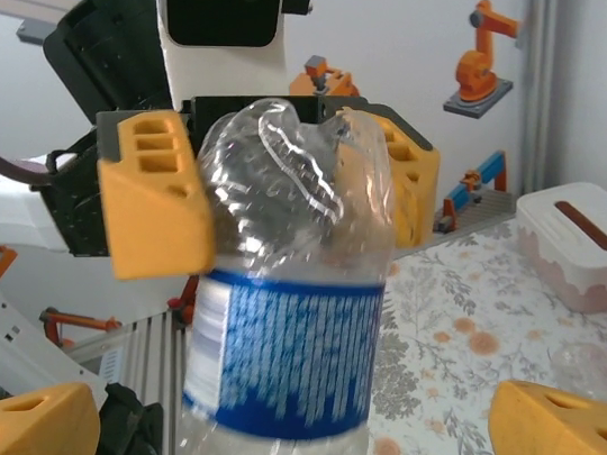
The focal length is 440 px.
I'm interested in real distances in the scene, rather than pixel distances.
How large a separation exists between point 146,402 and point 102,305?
0.224 m

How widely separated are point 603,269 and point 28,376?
2.212 ft

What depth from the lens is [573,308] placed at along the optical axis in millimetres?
613

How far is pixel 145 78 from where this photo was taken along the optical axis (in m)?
0.231

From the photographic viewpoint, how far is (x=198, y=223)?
0.351ft

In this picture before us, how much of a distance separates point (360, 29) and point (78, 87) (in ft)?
1.699

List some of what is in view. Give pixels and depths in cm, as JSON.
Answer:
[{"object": "white tissue box", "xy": [588, 244], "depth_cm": 59.7}]

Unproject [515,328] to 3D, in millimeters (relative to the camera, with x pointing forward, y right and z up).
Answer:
(618, 295, -141)

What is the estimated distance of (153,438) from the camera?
1.872 ft

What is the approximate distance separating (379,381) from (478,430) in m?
0.137

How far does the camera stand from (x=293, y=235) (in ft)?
0.358

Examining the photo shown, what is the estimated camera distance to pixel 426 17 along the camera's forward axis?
0.679 metres

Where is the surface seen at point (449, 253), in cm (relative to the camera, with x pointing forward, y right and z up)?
(77.8, 25.4, -4.6)

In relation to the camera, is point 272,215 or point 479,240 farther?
point 479,240

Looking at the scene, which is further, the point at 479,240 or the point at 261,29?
the point at 479,240

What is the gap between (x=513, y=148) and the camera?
83.4cm

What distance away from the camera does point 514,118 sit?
801 millimetres
